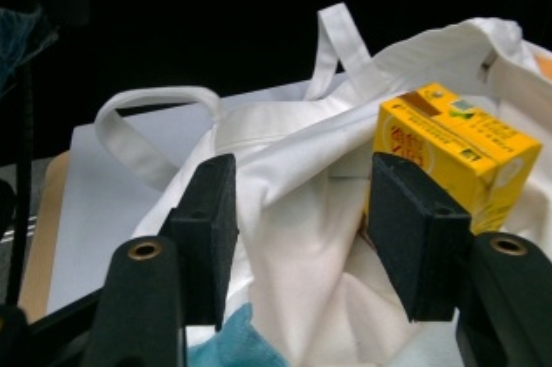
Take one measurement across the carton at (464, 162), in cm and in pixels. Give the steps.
Physical size ≈ 7.6 cm
Endpoints: (380, 113), (520, 195)
Size in pixels = √((520 − 380)² + (195 − 113)²) = 162 px
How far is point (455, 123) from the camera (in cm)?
17.5
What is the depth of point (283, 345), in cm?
18.0
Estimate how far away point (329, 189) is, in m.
0.262
